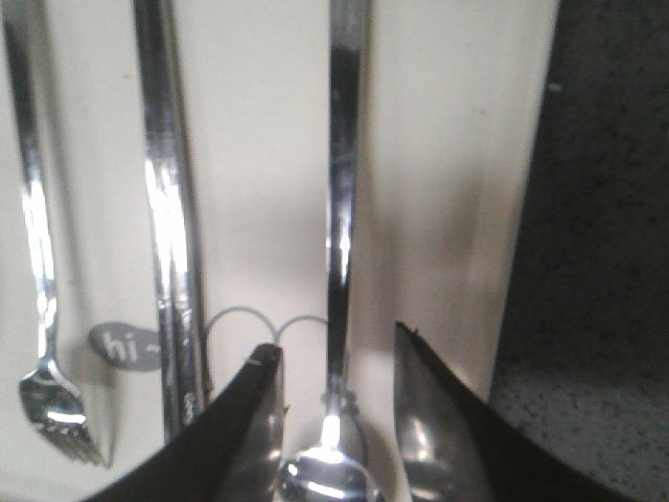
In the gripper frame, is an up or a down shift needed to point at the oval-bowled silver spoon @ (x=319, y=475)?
down

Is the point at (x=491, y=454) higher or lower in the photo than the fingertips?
lower

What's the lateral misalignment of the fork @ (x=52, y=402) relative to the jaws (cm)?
left 9.4 cm

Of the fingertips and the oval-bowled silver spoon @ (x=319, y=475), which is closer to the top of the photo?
the fingertips

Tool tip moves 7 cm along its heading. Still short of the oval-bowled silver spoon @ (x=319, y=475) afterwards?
no

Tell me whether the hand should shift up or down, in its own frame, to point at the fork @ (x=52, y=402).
down

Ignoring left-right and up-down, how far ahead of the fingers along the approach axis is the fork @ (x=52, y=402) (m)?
0.041 m

